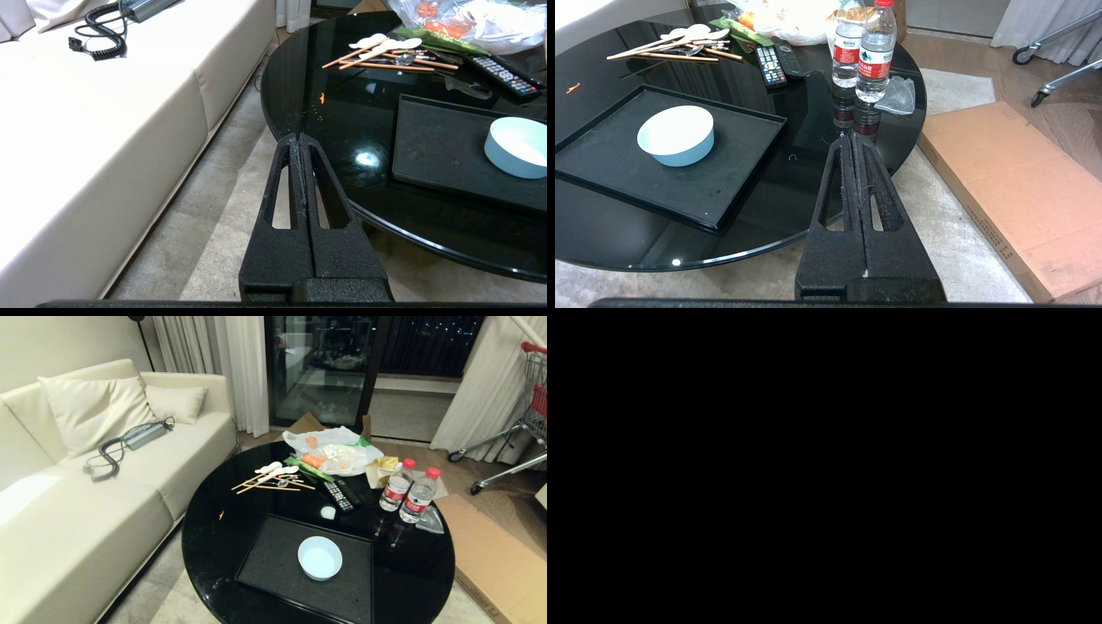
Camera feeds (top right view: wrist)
Input: What distance is the flat brown cardboard box at (1017, 179) from the camera at? Roughly is fine.
Output: 0.92 m
Input: What distance is the spot at pixel (1073, 269) from the camera at? Roughly is fine.
Output: 0.73 m
Input: What distance is the spot at pixel (1044, 151) from the camera at? Roughly is fine.
Output: 1.00 m
Input: What distance is the spot at pixel (736, 254) from the camera at? Roughly is fine.
Output: 0.37 m
Input: What distance is the spot at pixel (719, 193) from the camera at? Roughly is fine.
Output: 0.43 m
Input: What distance is the spot at pixel (650, 268) from the camera at? Roughly is fine.
Output: 0.35 m
